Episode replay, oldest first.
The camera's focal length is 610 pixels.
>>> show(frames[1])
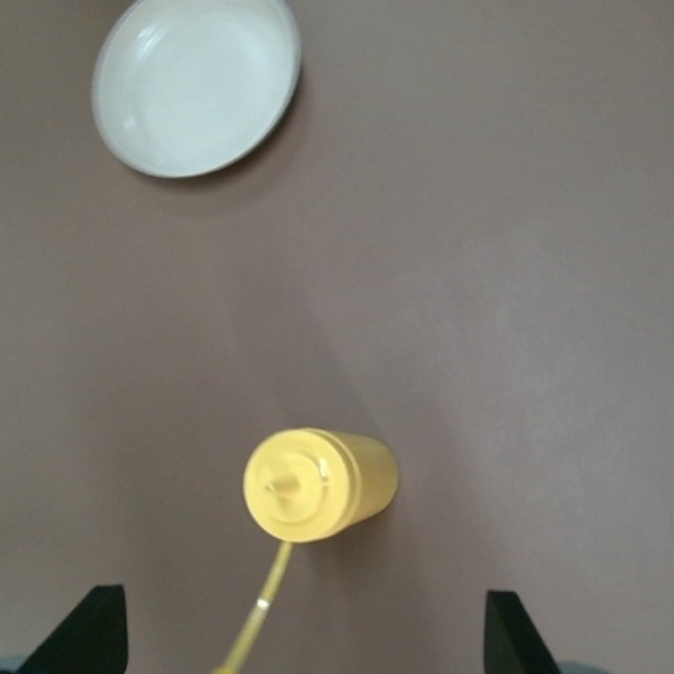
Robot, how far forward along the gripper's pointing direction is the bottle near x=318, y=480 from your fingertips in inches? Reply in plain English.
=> Still 6.2 inches.
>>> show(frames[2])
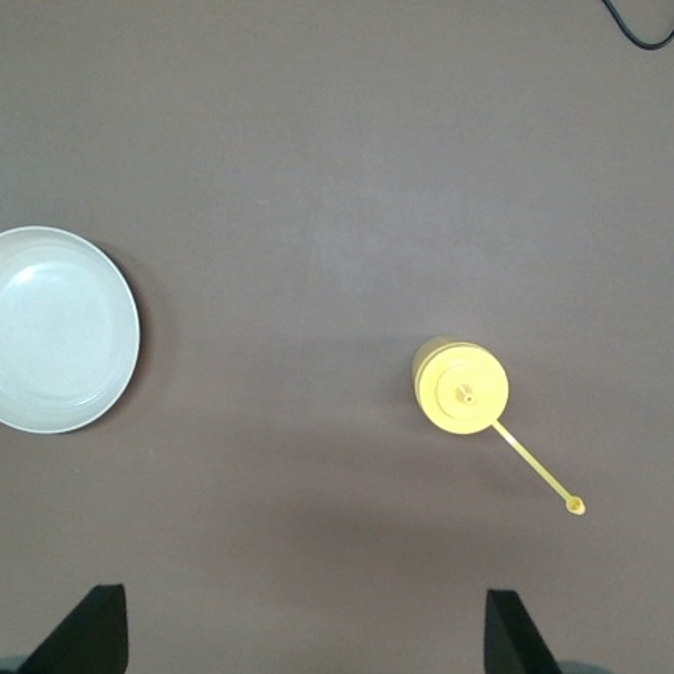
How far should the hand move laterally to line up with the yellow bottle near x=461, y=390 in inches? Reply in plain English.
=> 3.4 inches to the right, roughly.
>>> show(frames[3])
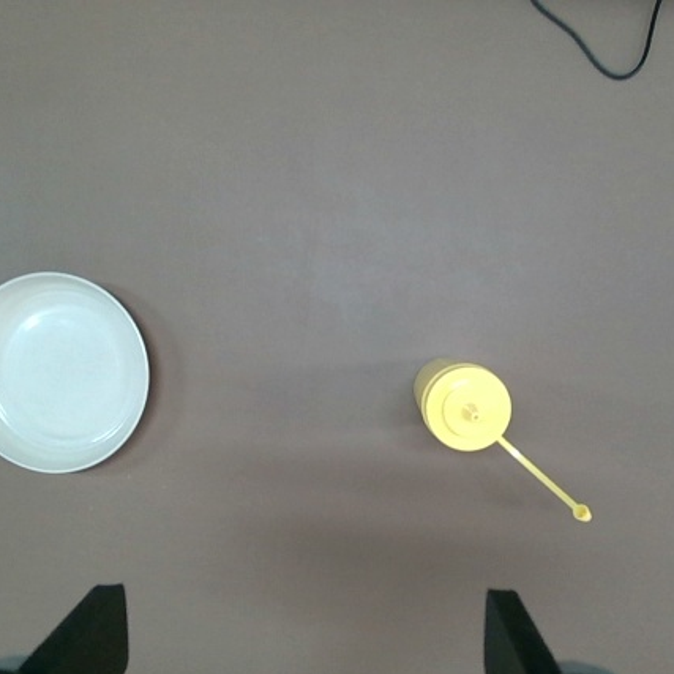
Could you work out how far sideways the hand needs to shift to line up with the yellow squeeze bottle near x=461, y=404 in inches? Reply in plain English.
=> For the yellow squeeze bottle near x=461, y=404: 3.6 inches to the right.
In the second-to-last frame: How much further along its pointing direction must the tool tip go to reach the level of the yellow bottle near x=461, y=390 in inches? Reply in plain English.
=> Something like 9.7 inches.
